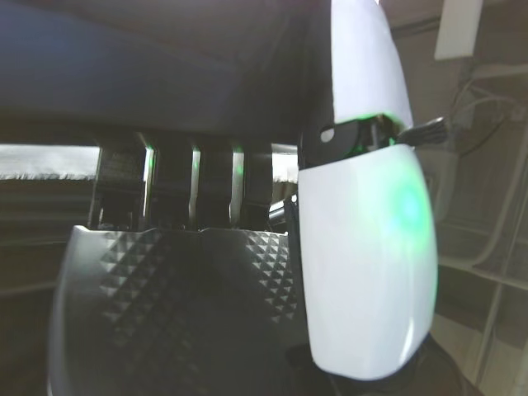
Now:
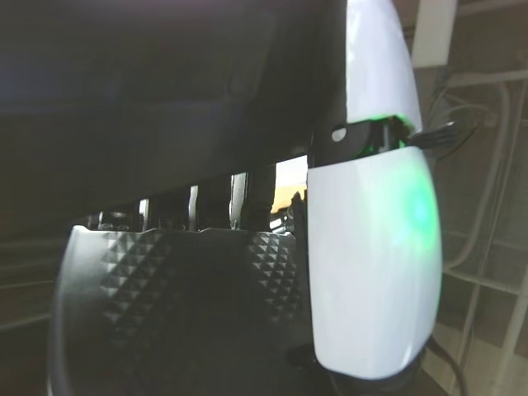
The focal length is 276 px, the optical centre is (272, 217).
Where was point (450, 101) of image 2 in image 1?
[475, 93]
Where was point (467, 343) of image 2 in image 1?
[487, 344]
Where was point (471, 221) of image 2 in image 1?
[495, 218]
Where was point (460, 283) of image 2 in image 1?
[483, 282]
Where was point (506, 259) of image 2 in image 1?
out of view
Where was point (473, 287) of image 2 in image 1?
[496, 286]
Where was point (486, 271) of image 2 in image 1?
[509, 270]
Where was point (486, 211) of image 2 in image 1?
[511, 208]
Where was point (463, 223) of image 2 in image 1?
[486, 220]
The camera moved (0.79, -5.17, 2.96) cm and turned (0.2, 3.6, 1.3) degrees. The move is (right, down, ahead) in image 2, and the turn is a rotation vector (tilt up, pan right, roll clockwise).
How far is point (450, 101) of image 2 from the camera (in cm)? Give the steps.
Same point in image 1: (475, 93)
Lens distortion: too large to triangulate
Estimated depth ≈ 175.5 cm
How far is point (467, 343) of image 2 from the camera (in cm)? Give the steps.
Same point in image 1: (487, 344)
Lens distortion: too large to triangulate
Estimated depth ≈ 206.6 cm
